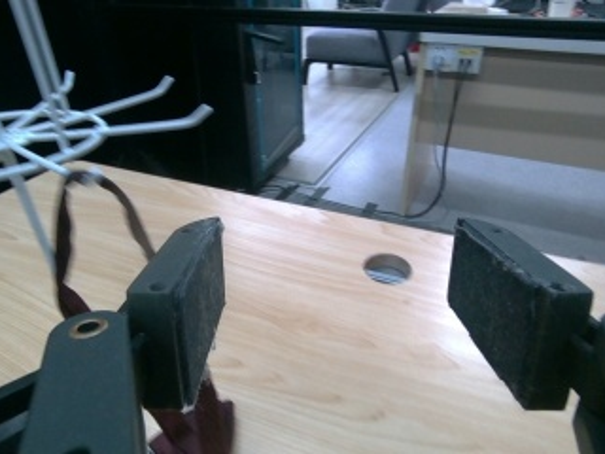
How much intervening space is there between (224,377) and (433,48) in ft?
4.24

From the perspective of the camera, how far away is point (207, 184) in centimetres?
179.3

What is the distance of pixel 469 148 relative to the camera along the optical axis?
144.5 cm

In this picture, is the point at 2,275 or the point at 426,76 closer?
the point at 2,275

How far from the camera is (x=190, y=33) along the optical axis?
1358mm

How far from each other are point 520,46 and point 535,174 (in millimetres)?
1004

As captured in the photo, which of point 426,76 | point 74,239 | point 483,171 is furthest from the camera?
point 483,171

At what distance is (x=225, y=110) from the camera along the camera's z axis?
156.4 centimetres

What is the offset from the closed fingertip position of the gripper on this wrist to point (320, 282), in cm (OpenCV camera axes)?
(0.8, 4.9, 29.8)

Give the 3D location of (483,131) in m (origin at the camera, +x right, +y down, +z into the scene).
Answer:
(0.617, -0.326, 1.394)

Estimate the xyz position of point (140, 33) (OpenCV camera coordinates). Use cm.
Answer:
(-55.3, -66.4, 140.2)

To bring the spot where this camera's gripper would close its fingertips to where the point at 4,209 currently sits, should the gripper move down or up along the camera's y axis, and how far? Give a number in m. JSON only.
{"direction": "up", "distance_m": 0.031}

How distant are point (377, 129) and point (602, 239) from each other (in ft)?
4.42

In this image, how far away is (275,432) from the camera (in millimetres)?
285

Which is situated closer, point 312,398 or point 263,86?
point 312,398

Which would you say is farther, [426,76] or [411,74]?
[411,74]

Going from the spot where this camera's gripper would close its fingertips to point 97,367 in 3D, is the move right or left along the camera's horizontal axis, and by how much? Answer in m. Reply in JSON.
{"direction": "left", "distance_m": 0.038}

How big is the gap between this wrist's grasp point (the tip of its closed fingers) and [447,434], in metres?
0.23

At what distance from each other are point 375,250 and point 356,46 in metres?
2.91

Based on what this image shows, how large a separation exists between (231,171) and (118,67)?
55.7cm

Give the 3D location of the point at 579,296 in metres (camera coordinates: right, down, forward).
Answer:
(0.045, 0.011, 0.066)

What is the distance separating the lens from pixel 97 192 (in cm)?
58.5

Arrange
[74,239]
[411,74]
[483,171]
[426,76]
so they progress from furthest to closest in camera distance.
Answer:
[411,74] > [483,171] > [426,76] > [74,239]

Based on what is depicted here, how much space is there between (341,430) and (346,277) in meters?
0.16

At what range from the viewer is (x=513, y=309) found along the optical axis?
0.242 feet

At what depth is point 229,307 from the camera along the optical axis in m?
0.39

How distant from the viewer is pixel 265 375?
0.32 metres
